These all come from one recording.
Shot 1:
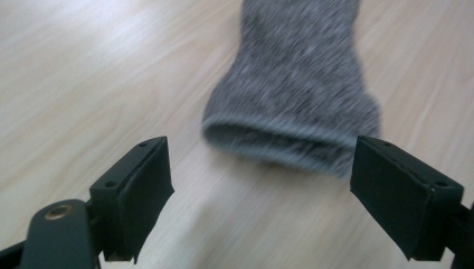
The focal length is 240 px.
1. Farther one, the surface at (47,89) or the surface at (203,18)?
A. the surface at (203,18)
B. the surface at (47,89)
A
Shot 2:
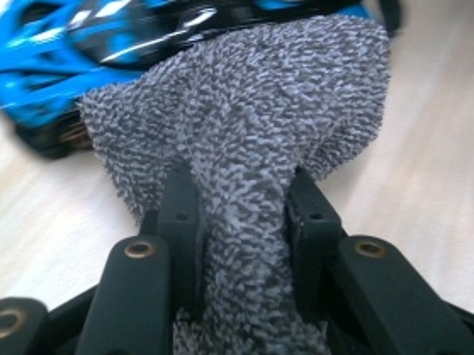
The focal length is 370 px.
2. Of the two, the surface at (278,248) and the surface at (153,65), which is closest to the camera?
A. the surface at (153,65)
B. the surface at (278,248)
B
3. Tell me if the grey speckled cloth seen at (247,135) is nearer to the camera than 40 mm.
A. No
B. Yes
A
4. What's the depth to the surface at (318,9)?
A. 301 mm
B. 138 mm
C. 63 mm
B
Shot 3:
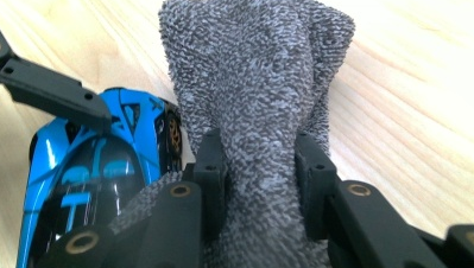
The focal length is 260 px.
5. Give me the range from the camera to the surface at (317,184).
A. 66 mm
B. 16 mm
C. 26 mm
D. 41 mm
A
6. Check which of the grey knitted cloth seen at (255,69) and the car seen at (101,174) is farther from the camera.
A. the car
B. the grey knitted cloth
A
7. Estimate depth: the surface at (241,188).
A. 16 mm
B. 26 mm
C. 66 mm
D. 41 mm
C
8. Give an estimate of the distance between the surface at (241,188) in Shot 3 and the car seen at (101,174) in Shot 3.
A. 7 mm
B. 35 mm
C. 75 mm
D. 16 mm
C
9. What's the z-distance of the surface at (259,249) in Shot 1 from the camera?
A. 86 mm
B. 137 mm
B
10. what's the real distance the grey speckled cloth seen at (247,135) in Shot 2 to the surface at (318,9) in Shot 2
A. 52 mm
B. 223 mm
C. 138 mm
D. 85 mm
D
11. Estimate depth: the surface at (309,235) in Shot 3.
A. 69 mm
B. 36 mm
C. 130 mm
A
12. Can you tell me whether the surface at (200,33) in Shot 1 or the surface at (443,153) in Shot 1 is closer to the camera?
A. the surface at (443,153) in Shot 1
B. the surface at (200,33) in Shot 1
A
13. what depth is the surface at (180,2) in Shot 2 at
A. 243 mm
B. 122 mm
B
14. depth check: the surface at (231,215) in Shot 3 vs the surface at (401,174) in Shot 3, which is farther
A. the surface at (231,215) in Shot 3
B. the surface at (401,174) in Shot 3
B
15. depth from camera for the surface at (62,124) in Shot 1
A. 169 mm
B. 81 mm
A
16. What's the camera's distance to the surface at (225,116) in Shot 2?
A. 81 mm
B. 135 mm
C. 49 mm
A
